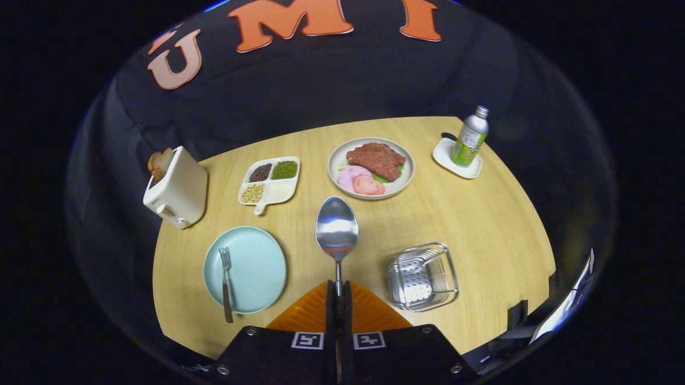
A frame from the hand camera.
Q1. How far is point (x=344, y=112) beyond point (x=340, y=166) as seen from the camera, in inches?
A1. 7.1 inches.

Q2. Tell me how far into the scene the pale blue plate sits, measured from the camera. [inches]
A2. 13.2 inches.

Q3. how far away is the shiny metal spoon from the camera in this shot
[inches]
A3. 5.7 inches.

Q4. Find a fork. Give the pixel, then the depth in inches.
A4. (x=225, y=282), 11.6 inches

